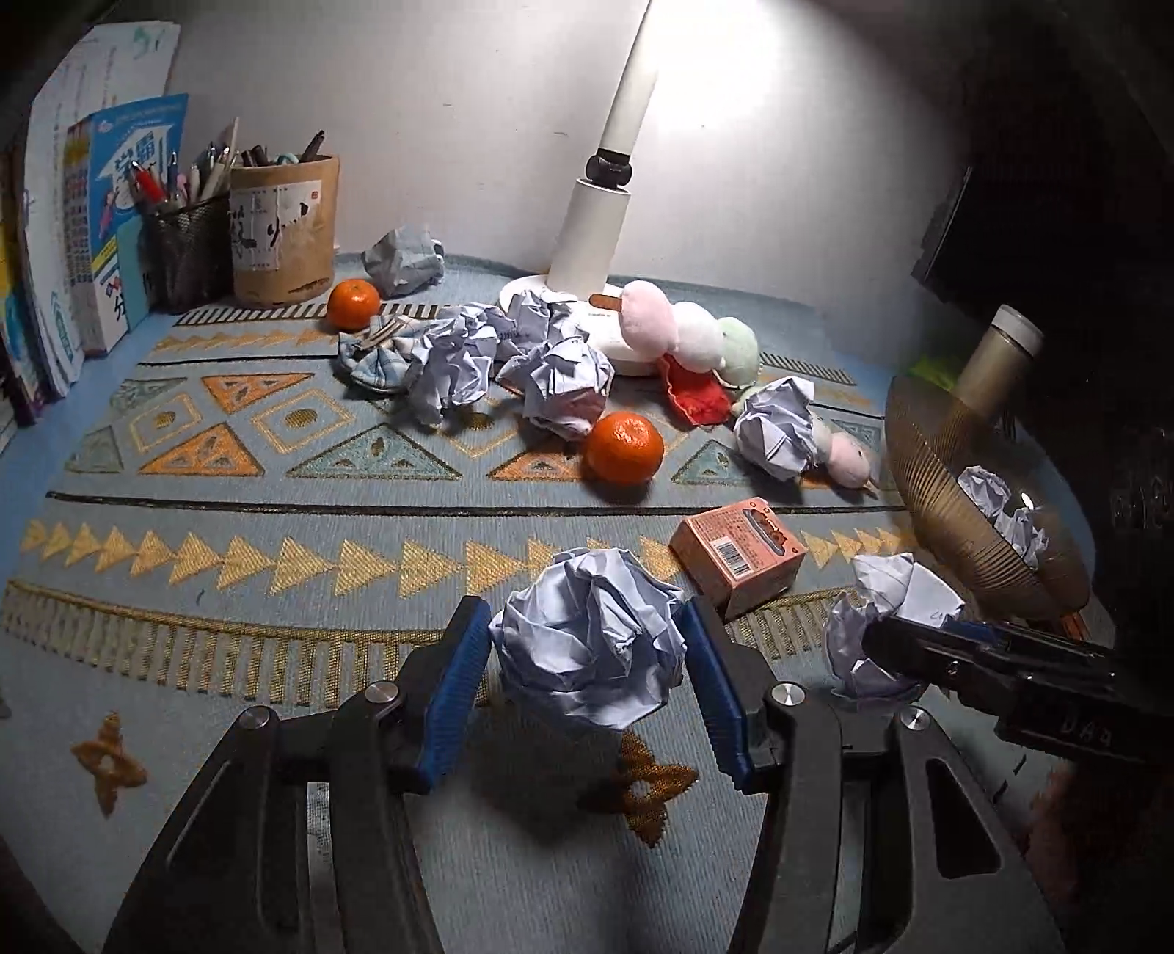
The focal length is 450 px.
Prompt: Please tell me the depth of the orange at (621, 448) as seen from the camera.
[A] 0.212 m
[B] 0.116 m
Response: [A]

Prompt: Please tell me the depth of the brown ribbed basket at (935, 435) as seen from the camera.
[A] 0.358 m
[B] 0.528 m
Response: [A]

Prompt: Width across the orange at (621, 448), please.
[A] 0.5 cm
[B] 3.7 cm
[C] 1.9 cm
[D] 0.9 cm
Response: [B]

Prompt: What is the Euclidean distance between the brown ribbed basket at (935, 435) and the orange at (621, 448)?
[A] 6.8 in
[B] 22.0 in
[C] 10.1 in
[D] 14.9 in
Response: [D]

